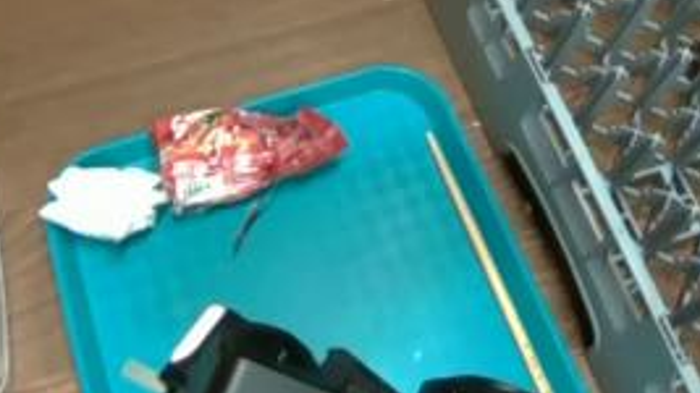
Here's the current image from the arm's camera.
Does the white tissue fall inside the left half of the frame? Yes
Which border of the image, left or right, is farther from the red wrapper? Right
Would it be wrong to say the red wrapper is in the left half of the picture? No
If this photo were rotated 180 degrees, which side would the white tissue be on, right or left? Right
